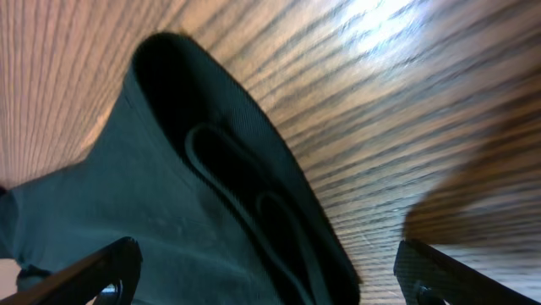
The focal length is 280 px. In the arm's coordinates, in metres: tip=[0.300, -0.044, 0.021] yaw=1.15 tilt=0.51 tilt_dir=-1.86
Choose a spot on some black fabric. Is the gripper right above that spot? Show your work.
Black fabric: pixel (237, 200)
Spot straight below the gripper: (301, 205)
Error right in the picture ≈ -0.027 m
Error up in the picture ≈ -0.001 m
Picture right, in the arm's axes = (cos(yaw), sin(yaw)) = (cos(1.15), sin(1.15)) = (0.408, 0.913)
Picture up, in the arm's axes = (-sin(yaw), cos(yaw)) = (-0.913, 0.408)
Move = error right × picture right + error up × picture up = -0.027 × (0.408, 0.913) + (-0.001) × (-0.913, 0.408) = (-0.010, -0.025) m
Target = tip + move = (0.300, -0.044) + (-0.010, -0.025) = (0.290, -0.069) m
Distance to move = √((-0.010)² + (-0.025)²) = 0.027 m
Lined up (within 0.02 m)? 0.027 ≥ 0.02, so no
